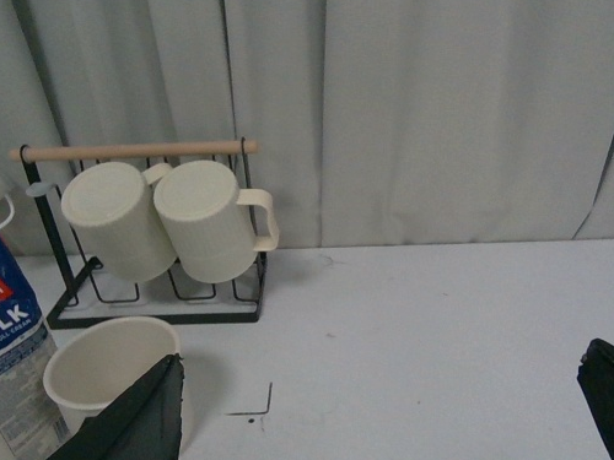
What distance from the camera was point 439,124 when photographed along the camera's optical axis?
53.8 cm

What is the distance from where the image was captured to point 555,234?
633 mm

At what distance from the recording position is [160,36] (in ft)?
1.589

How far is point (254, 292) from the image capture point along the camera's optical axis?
0.556 m

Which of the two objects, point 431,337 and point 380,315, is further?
point 380,315

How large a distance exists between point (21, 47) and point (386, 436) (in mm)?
505

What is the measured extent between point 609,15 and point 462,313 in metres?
0.330

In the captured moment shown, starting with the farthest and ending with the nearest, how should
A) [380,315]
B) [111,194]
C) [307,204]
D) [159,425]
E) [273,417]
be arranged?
1. [307,204]
2. [380,315]
3. [111,194]
4. [273,417]
5. [159,425]

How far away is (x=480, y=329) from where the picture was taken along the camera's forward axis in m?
0.496

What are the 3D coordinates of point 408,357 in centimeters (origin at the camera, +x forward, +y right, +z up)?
(46.3, 9.7, -12.3)

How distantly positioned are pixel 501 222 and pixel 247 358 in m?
0.369

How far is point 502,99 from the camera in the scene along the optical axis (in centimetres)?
52.4

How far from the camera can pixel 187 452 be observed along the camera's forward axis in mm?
380

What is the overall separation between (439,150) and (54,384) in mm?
439

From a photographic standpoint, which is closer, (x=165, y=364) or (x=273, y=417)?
(x=165, y=364)

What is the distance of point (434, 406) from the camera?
40.9 centimetres

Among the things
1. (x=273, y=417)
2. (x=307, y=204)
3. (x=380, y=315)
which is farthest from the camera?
(x=307, y=204)

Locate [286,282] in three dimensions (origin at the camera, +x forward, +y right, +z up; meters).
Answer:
(0.582, -0.024, -0.063)

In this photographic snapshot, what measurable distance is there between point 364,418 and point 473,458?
0.090 meters

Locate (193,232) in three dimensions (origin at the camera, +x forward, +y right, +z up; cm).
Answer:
(43.1, -9.9, -0.2)

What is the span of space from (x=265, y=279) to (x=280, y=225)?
7.5 cm

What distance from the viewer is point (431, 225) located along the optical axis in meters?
0.626

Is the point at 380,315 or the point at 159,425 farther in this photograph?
the point at 380,315
